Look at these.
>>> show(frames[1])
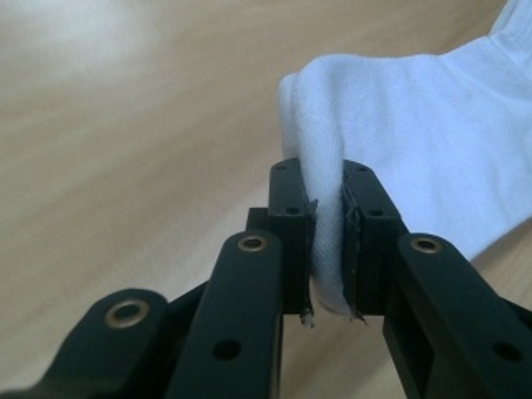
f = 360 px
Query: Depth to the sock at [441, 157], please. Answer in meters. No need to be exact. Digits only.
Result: 0.13
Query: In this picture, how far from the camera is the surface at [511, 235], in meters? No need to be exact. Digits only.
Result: 0.17
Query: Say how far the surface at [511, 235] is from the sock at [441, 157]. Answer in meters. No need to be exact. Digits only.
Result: 0.07
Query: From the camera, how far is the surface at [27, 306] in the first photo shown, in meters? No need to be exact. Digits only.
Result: 0.14
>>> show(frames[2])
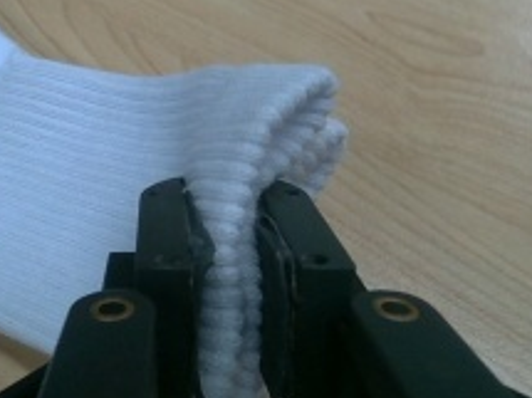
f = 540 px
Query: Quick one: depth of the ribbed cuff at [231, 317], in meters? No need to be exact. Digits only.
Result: 0.09
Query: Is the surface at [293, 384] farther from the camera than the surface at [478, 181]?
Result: nope
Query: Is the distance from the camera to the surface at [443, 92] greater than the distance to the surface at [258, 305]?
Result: yep
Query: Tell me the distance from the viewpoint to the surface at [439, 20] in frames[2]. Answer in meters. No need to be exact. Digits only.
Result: 0.18
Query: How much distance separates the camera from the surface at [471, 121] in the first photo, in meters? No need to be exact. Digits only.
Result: 0.14
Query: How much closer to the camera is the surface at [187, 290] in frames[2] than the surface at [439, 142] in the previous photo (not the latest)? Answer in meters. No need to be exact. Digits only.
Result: 0.06
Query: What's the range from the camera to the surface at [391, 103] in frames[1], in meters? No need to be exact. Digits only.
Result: 0.14
